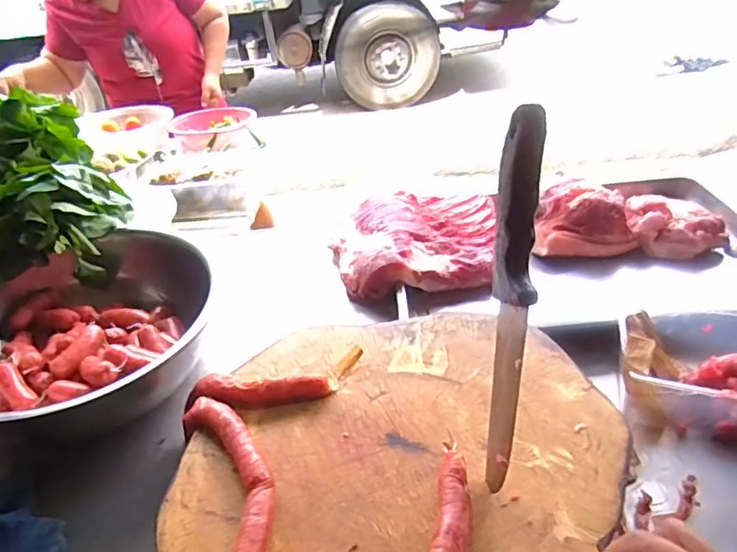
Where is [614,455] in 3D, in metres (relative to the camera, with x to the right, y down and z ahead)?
(0.221, 0.161, 0.477)

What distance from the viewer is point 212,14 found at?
63.09 inches

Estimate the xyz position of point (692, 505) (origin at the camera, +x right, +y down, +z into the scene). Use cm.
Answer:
(32.6, 23.3, 53.9)

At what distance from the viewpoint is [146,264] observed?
0.801 metres

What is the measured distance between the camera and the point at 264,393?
0.536 meters

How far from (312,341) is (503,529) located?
289mm

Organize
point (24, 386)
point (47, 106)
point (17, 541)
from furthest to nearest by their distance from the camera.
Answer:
point (47, 106) > point (24, 386) > point (17, 541)

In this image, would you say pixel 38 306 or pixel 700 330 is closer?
pixel 700 330

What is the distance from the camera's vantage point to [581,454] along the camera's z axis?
1.585 feet

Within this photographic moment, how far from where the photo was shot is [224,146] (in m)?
1.294

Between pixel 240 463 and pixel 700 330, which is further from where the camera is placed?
pixel 700 330

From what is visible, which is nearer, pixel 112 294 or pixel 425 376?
pixel 425 376

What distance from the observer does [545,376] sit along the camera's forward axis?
56.0 centimetres

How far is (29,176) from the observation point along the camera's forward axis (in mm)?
724

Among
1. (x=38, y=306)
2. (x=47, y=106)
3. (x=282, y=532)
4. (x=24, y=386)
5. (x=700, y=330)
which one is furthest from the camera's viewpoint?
(x=47, y=106)

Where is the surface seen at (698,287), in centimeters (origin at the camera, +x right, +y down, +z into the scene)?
(55.3, 1.9, 89.6)

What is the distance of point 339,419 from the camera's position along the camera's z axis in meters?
0.526

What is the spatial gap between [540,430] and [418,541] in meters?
0.160

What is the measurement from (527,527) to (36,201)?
71.4cm

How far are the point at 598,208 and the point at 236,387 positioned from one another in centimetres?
62.6

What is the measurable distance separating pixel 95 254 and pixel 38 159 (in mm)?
171

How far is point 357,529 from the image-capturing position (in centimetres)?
43.4

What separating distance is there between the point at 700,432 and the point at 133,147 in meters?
1.356
